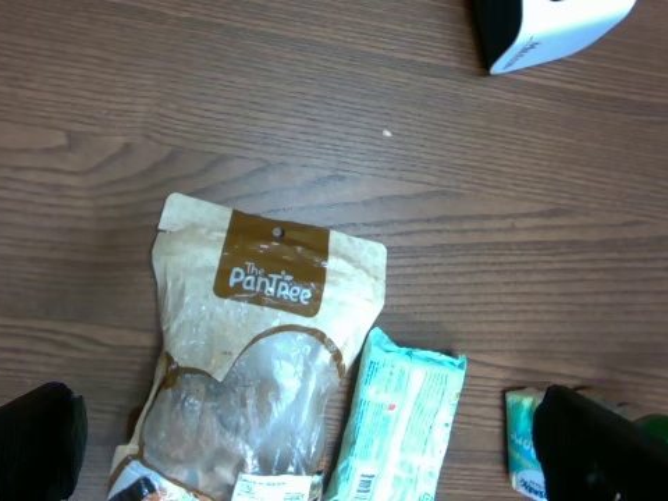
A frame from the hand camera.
Depth to the spot at (13, 259), please. No need to be exact.
It's 27 centimetres away.
Tell me the distance between the spot at (127, 235) and the spot at (28, 173). No need to be exact.
7 centimetres or so.
How far into the scene is the spot at (327, 363), counting from the camera? No need to be exact.
About 30 centimetres.
